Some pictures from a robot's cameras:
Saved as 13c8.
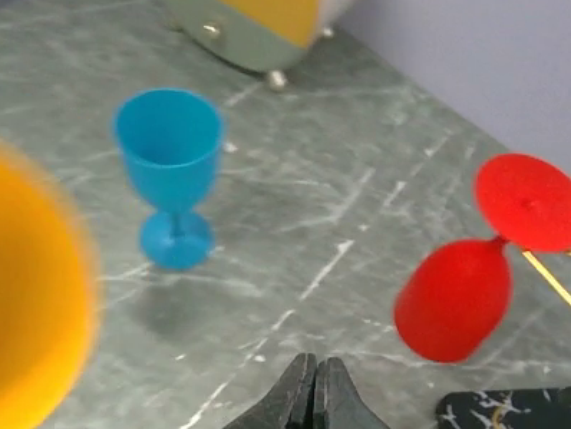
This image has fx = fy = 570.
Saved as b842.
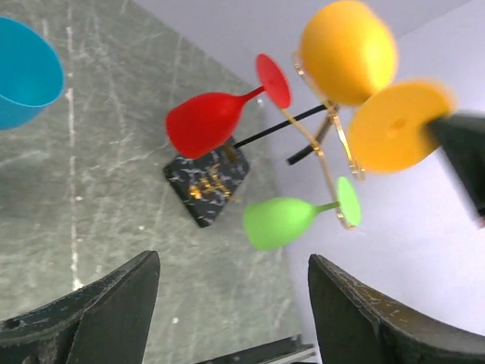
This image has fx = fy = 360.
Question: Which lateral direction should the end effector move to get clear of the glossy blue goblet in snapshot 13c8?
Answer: Right.

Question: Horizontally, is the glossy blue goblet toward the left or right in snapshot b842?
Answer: Left.

